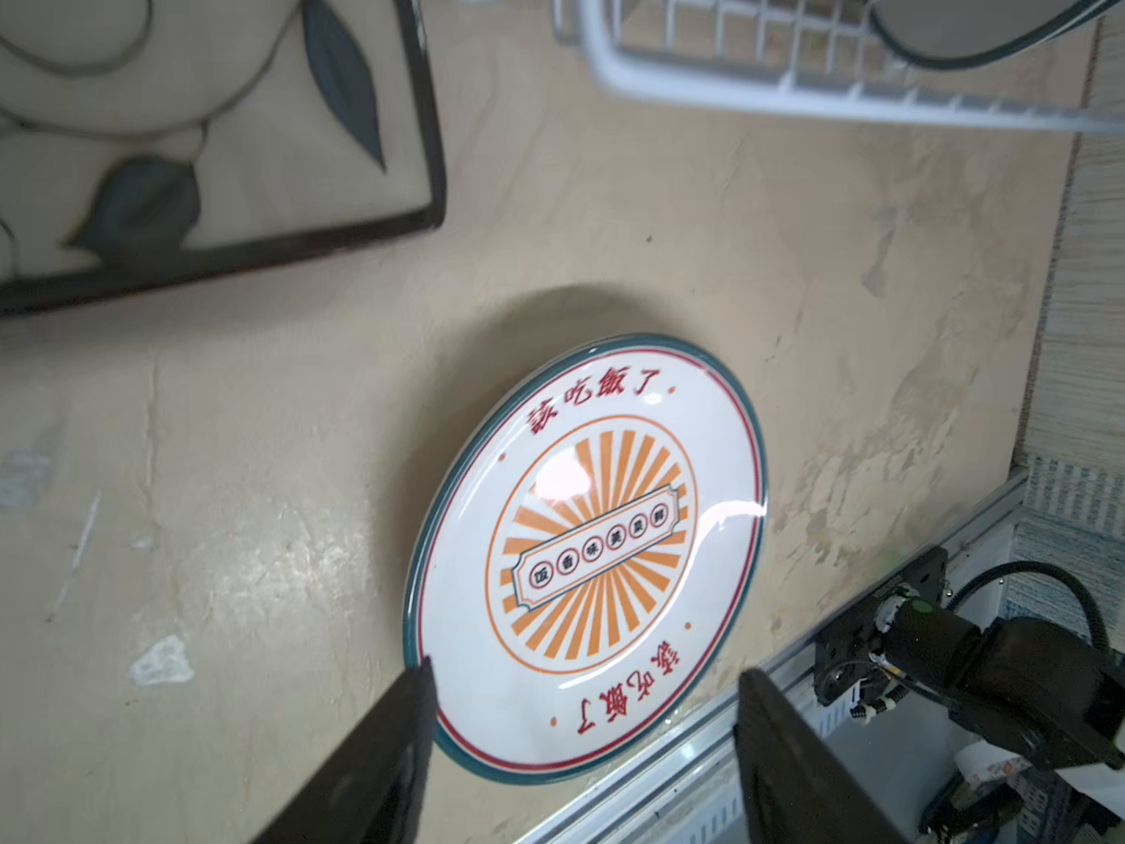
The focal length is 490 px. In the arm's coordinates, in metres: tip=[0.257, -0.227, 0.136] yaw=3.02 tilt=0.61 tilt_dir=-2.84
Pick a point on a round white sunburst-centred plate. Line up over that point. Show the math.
Round white sunburst-centred plate: at (585, 554)
Going straight down, the gripper lands at: (444, 514)
Offset right in the image ≈ 0.067 m
Offset up in the image ≈ -0.040 m
Image right, in the arm's axes = (cos(yaw), sin(yaw)) = (cos(3.02), sin(3.02)) = (-0.993, 0.121)
Image up, in the arm's axes = (-sin(yaw), cos(yaw)) = (-0.121, -0.993)
Move = offset right × image right + offset up × image up = 0.067 × (-0.993, 0.121) + (-0.040) × (-0.121, -0.993) = (-0.062, 0.048) m
Target = tip + move = (0.257, -0.227) + (-0.062, 0.048) = (0.195, -0.179) m
Distance to move = √((-0.062)² + 0.048²) = 0.078 m
Lined up before moving (within 0.02 m)? 0.078 ≥ 0.02, so no
